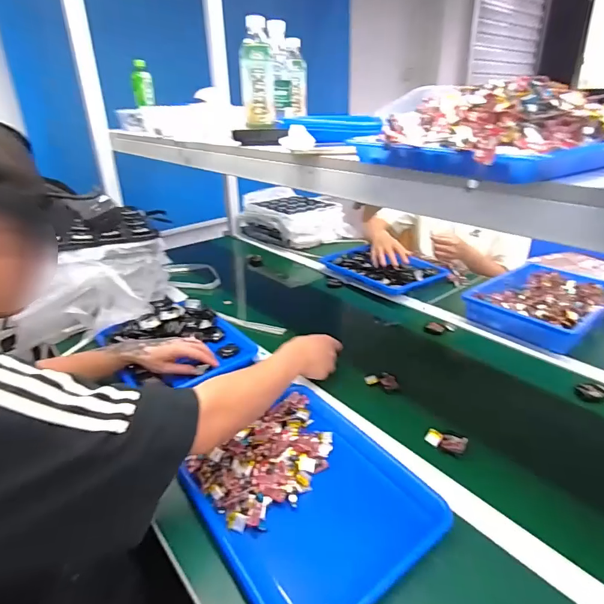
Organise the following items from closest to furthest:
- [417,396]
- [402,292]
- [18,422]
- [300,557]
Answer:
[18,422] → [300,557] → [417,396] → [402,292]

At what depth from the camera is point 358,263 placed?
3.851ft

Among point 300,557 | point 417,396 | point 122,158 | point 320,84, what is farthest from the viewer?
point 320,84

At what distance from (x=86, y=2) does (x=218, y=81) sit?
39.7 cm

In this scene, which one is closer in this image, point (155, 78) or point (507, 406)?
point (507, 406)

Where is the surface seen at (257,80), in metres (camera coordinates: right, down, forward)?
(-0.081, -0.409, 0.730)

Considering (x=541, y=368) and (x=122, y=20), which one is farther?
(x=122, y=20)

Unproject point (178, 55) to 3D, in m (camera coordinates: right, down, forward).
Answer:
(-0.390, -0.781, 1.250)

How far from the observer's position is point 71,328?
0.922 m

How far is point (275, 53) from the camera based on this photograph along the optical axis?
78.6cm

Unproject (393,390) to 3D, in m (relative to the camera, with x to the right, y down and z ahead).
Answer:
(0.166, 0.159, 0.746)

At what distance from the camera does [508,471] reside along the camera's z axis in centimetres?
53.5

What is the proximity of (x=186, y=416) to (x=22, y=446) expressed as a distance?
160 millimetres

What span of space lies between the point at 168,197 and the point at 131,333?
2.039 ft

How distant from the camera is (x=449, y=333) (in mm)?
899

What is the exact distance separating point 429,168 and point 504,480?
403 mm

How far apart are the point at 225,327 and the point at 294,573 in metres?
0.514

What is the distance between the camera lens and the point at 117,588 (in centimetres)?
58.6

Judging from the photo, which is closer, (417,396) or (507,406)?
(507,406)

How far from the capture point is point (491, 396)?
0.742 meters

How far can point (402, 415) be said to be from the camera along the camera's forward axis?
2.241 feet

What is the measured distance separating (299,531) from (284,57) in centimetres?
82.2

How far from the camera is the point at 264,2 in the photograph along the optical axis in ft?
4.577
